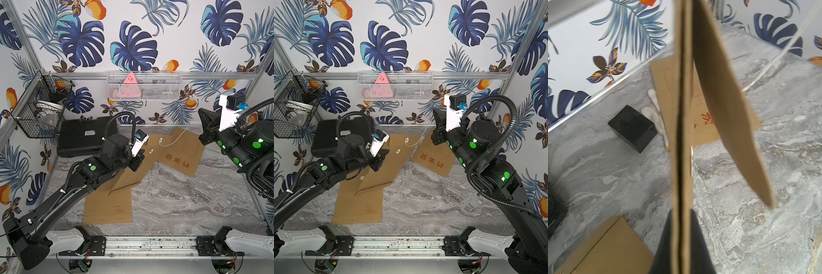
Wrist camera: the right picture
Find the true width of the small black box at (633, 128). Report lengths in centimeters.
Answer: About 7.5 cm
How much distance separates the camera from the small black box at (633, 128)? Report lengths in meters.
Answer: About 0.467 m
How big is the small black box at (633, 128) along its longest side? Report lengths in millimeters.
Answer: About 113 mm
